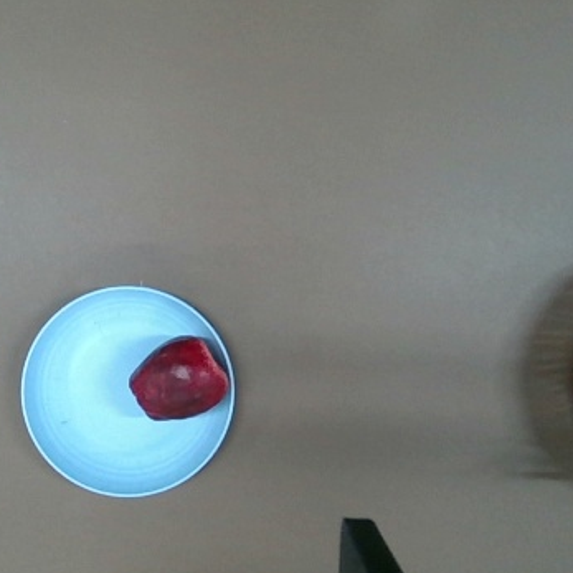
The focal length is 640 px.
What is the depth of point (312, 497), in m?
0.634
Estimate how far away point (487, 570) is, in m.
0.644
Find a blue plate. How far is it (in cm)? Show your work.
Location: (89, 426)
Edge pixels: (127, 286), (127, 496)
Apparent span = 496 - 286 = 210 px
Real span ~ 19.7 cm
Depth = focal length * real span / apparent span = 640 * 19.7 / 210 = 60.0 cm
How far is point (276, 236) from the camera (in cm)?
62.2
